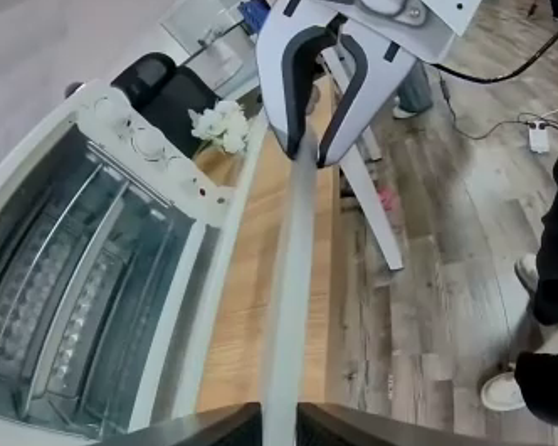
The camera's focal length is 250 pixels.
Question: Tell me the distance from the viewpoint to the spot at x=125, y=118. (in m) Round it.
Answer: 0.31 m from the camera.

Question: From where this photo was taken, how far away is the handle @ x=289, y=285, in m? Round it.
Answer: I'd say 0.12 m.

